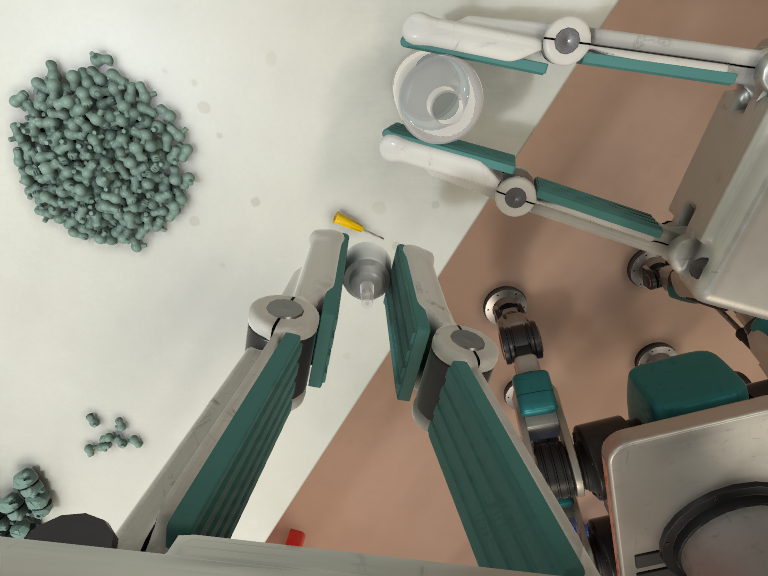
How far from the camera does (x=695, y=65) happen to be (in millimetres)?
186

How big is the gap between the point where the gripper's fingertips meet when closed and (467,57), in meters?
0.102

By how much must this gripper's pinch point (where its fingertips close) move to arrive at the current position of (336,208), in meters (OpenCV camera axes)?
(-0.021, -0.045, 0.113)

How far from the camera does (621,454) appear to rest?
635 mm

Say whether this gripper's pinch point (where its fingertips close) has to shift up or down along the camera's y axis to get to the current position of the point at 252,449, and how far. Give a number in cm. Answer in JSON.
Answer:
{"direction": "down", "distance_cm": 2.9}

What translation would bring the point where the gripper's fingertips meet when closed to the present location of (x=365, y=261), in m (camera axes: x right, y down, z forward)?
(-0.001, -0.010, 0.004)

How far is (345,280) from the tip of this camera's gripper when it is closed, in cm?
1.1

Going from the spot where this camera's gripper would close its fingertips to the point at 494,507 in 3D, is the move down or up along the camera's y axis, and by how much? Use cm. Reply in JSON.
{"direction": "down", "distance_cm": 4.0}

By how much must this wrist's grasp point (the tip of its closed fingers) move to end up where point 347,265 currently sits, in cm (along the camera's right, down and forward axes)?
(-0.7, -0.9, 0.6)

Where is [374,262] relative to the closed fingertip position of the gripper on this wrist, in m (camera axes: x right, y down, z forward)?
(0.002, -0.009, 0.004)

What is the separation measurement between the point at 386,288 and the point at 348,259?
0.055 ft

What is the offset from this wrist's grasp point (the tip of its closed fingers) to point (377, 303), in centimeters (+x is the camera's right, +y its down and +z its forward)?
(0.2, 0.9, 14.2)

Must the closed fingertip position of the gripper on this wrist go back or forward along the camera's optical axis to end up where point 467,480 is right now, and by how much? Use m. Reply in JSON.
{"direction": "back", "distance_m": 0.064}

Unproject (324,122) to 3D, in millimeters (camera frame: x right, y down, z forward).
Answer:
(-30, -85, 264)

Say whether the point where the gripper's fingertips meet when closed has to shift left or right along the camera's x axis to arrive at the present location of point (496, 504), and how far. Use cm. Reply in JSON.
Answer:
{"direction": "right", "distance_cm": 2.7}

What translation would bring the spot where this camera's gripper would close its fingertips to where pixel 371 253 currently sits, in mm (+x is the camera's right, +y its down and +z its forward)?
(1, -13, 7)

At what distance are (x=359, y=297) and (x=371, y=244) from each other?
0.021 metres

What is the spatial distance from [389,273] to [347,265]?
0.048 ft

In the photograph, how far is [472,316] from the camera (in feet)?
3.892

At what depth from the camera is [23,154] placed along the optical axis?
0.265 metres
